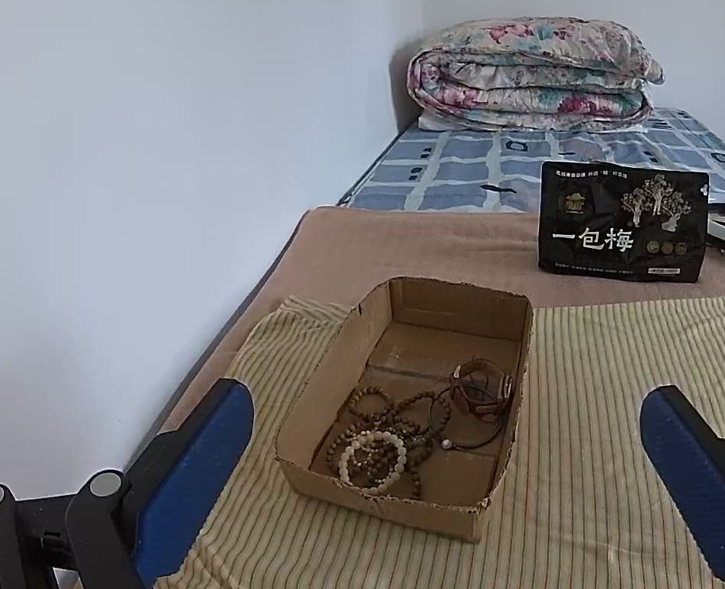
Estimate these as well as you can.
the point at (277, 39) camera range (centimeters) = 65
the point at (178, 53) depth estimate (centimeters) = 46
proximity winner the point at (399, 192) vs the point at (427, 241) = point at (427, 241)
